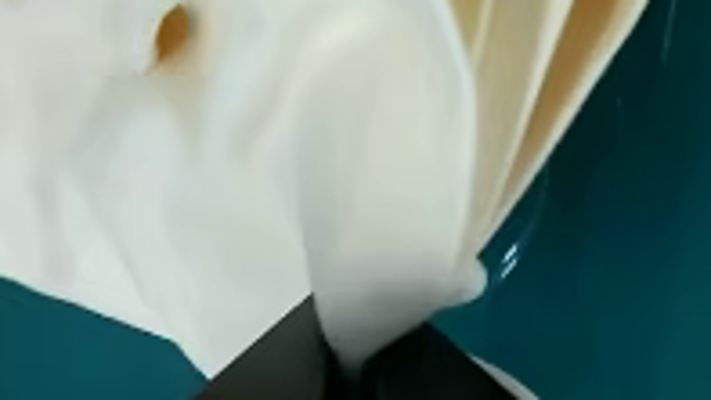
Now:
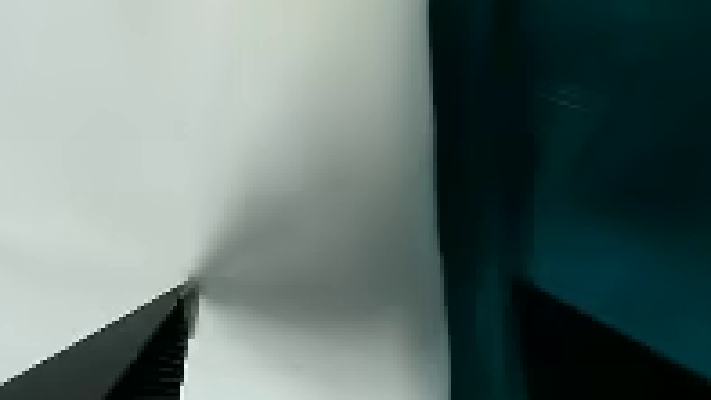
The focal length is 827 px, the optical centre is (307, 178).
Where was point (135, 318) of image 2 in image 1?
on the gripper
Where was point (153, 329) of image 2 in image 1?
on the gripper
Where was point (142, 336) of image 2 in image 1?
on the gripper
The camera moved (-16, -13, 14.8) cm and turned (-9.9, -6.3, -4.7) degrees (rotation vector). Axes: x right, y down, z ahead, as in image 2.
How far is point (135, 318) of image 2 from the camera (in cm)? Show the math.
In image 1: it moves with the camera, so can't triangulate
Depth by eye: about 14.9 cm
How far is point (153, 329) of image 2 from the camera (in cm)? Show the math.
In image 1: it moves with the camera, so can't triangulate
Depth by eye: about 14.4 cm
